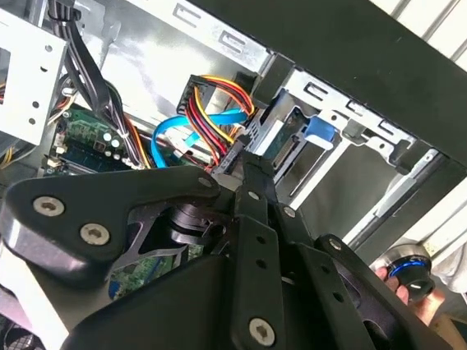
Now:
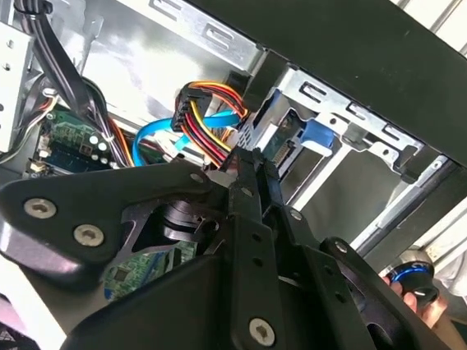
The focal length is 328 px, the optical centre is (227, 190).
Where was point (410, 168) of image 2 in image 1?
[404, 160]
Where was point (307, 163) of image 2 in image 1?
[311, 156]
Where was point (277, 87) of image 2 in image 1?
[283, 87]
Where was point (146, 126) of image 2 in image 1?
[160, 125]
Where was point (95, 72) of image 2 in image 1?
[111, 73]
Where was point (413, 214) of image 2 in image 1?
[407, 202]
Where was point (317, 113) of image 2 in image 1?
[320, 110]
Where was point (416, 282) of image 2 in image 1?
[412, 275]
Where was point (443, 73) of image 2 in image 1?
[432, 74]
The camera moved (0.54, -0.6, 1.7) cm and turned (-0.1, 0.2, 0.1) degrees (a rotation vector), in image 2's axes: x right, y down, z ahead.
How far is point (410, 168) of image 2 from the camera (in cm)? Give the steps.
Match in image 1: (404, 160)
Lens distortion: small
With the camera's turn undone = (404, 160) rotated by (0.1, -0.2, -0.1) degrees = (402, 159)
Disparity in y = 159 - 168 = -9 px, too small to triangulate
Estimated depth ~ 16.5 cm
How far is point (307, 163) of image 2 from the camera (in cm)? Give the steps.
Match in image 1: (311, 156)
Lens distortion: small
With the camera's turn undone = (311, 156) rotated by (0.1, -0.2, -0.1) degrees = (310, 155)
Disparity in y = 155 - 163 = -8 px, too small to triangulate
Estimated depth ~ 18.0 cm
